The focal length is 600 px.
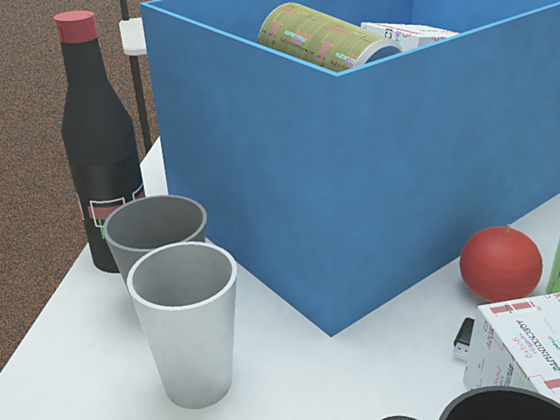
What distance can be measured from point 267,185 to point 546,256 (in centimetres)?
28.5

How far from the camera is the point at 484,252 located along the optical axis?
48.6 cm

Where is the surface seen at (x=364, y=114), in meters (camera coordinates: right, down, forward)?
(0.056, -0.064, 0.397)

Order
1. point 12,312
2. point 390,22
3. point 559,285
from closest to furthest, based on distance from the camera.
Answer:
point 559,285 → point 390,22 → point 12,312

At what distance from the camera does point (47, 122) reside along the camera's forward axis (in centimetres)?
272.9

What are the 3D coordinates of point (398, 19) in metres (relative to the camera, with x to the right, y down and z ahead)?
(0.151, -0.243, 0.759)

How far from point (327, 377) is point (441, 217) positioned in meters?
0.173

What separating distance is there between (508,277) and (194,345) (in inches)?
10.12

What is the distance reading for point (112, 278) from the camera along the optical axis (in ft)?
1.827

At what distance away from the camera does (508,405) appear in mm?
317

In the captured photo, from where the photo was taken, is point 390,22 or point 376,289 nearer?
point 376,289

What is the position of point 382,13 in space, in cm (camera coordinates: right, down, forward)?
(12.7, -24.3, 73.7)

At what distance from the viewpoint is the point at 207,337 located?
38.6 centimetres

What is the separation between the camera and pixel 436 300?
518mm

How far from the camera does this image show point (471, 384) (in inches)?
16.79

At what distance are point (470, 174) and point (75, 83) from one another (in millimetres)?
340

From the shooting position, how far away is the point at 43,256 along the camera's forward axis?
1853 mm

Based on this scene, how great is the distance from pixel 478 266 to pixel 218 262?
0.711 feet

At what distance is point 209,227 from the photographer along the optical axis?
0.593 metres

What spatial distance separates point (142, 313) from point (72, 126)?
7.61 inches

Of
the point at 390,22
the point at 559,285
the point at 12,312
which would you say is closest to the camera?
the point at 559,285

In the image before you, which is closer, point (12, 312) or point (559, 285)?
point (559, 285)
